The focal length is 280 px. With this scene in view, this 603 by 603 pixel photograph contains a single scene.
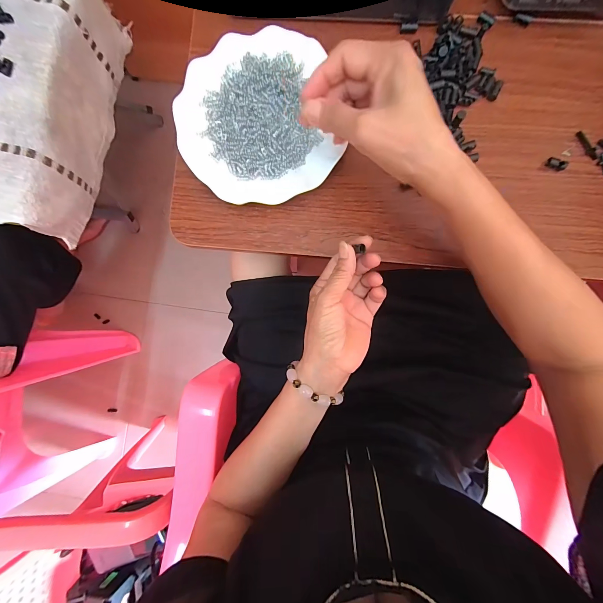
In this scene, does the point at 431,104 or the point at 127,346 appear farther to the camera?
the point at 127,346

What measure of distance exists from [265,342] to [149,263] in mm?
616

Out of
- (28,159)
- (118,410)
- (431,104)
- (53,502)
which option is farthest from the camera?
(118,410)

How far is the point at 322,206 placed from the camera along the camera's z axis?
320 mm

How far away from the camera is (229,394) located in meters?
0.372

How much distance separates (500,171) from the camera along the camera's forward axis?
31.2cm

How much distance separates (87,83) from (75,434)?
95.8 cm

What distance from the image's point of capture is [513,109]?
1.037ft

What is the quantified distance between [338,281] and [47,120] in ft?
1.441

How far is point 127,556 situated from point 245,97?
0.743m

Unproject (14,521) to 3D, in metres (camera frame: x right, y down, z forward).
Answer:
(-0.380, 0.293, 0.376)

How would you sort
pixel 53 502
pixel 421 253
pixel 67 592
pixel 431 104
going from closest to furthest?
pixel 431 104 < pixel 421 253 < pixel 67 592 < pixel 53 502

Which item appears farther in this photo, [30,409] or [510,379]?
[30,409]

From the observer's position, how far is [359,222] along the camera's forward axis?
31.7 cm

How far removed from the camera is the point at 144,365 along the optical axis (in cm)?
83.2

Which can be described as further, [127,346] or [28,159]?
[127,346]

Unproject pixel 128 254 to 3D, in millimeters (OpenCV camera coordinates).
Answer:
(-510, -137, 837)

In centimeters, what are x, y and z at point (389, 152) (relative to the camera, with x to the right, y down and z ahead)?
(6.5, -11.1, 21.1)

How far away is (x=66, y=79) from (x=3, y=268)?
30.0 cm

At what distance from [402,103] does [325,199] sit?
131mm

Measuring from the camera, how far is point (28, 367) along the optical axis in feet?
1.821

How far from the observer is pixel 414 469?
0.312 metres

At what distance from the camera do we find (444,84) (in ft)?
0.999
